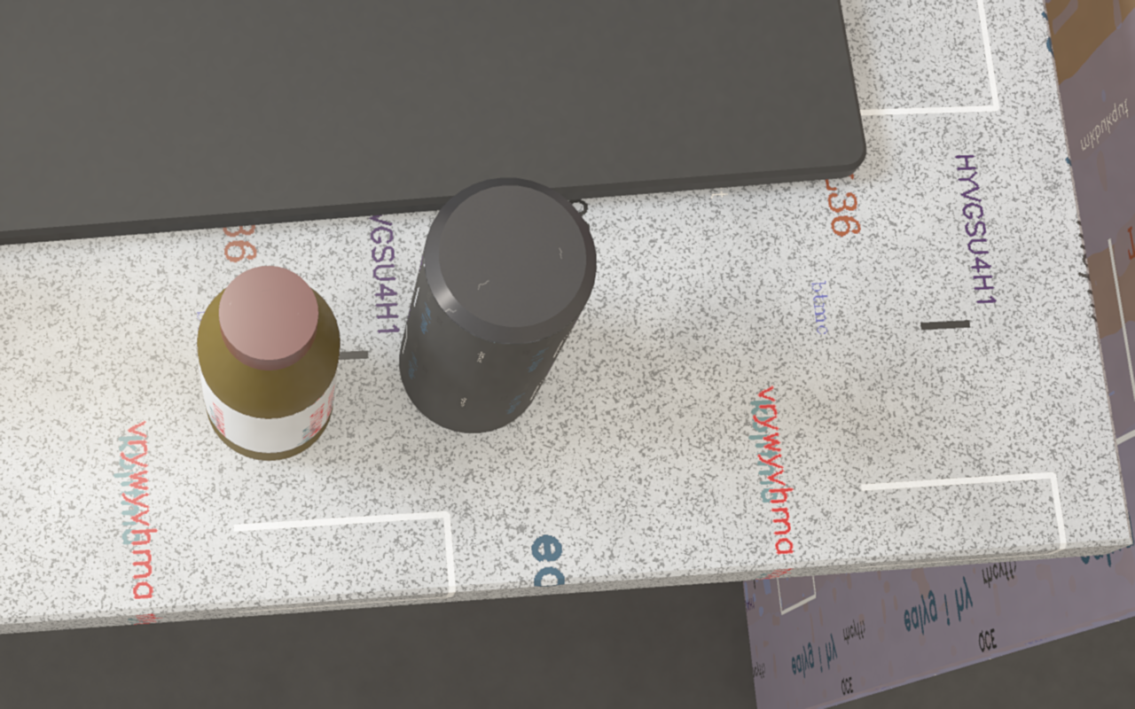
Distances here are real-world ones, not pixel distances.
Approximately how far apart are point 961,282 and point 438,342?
0.239 metres

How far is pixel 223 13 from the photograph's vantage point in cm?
72.5

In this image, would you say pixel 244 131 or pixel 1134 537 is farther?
pixel 1134 537

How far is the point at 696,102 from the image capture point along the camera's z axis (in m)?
0.744

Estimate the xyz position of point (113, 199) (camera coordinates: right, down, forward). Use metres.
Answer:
(-0.164, -0.056, 0.701)

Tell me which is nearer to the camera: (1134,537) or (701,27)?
(701,27)

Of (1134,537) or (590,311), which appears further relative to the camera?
(1134,537)

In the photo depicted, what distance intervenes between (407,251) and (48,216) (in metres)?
0.130

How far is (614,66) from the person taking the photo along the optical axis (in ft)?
2.436

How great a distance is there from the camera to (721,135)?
742 millimetres

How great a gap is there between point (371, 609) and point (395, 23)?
34.58 inches

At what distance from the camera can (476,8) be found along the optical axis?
74.0cm

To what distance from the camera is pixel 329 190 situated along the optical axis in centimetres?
71.3

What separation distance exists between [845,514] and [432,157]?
203 mm

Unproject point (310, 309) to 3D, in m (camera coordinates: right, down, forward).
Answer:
(-0.079, -0.014, 0.596)

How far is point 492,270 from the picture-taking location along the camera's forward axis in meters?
0.586

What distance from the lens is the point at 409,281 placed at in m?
0.721

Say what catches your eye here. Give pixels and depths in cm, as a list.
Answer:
- can [494, 302]: 58.4 cm
